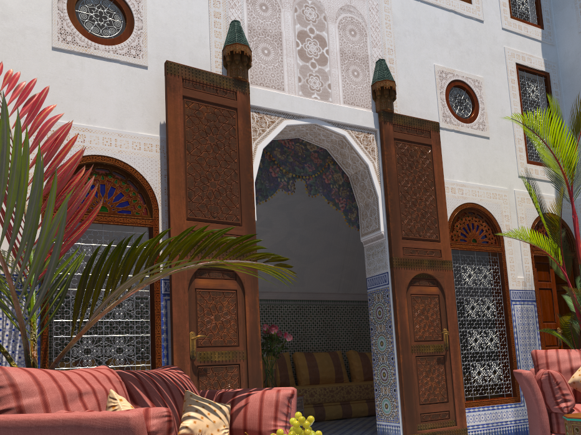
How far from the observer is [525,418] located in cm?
428

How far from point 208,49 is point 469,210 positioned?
2.41 metres

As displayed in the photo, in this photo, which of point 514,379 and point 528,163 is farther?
point 528,163

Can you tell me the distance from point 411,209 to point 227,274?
63.2 inches

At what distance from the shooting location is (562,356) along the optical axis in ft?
11.2

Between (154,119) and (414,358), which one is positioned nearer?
(154,119)

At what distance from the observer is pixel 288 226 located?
21.1 feet

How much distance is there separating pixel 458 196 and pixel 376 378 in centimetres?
164

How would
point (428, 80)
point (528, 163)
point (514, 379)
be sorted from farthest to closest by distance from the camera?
point (528, 163), point (428, 80), point (514, 379)

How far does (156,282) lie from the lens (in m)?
3.19

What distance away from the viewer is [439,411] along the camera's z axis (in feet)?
12.6

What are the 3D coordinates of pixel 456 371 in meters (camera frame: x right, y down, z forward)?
(1.24, 1.15, 3.98)

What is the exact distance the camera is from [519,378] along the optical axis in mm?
3293

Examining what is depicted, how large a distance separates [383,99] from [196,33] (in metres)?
1.45

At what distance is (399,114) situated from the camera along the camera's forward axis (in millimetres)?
4368

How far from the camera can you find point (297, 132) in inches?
162

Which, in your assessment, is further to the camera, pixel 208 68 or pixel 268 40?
pixel 268 40

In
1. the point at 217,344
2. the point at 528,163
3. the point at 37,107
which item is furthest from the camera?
the point at 528,163

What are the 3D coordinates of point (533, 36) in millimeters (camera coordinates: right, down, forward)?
(2310, -1702, 5543)

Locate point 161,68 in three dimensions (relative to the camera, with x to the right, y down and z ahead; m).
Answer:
(-0.81, -0.92, 3.58)

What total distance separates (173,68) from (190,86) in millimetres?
143

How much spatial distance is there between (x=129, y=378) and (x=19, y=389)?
571mm

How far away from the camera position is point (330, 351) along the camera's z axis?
20.0 ft
